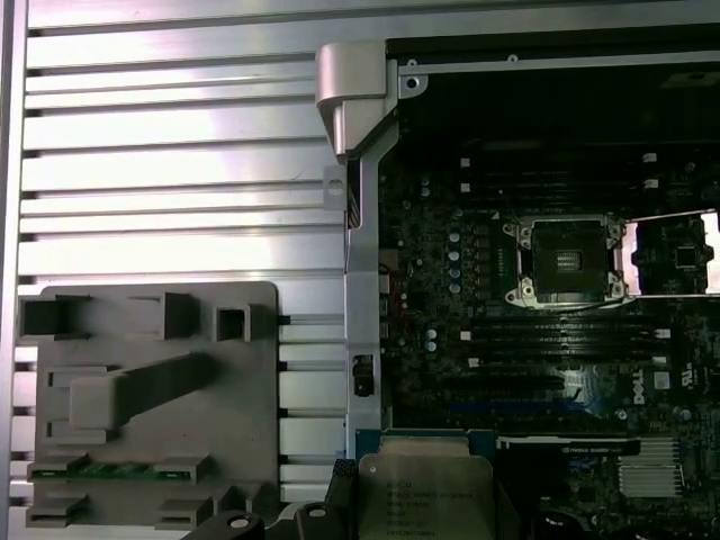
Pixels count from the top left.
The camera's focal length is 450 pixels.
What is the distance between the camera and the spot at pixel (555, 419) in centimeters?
about 32.2 cm
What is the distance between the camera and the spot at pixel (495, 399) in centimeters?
about 34.9 cm
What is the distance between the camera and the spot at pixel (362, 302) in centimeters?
about 21.4 cm
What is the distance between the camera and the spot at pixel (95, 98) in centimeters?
about 41.6 cm
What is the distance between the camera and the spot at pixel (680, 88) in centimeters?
about 24.9 cm
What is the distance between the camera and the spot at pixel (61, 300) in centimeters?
about 38.1 cm
